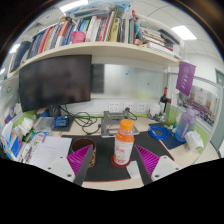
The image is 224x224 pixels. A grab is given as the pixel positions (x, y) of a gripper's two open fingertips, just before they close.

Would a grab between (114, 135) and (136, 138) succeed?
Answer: No

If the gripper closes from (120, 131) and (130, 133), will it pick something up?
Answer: No

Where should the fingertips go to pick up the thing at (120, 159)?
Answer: [[113, 131], [136, 133]]

